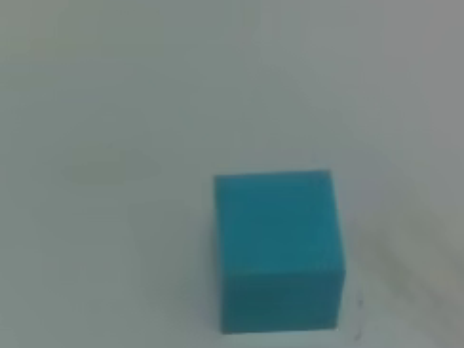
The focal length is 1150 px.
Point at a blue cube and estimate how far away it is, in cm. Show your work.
Pixel: (278, 219)
Edges: (277, 173), (285, 330)
Span in the image = √((285 - 277)² + (330 - 173)²) = 157 px
Real span ≈ 5.2 cm
Distance from the camera = focal length × real span / span in the image = 1150 × 5.2 / 157 = 38.1 cm
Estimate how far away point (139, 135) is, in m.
0.45
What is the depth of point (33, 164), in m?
0.44
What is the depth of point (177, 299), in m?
0.40
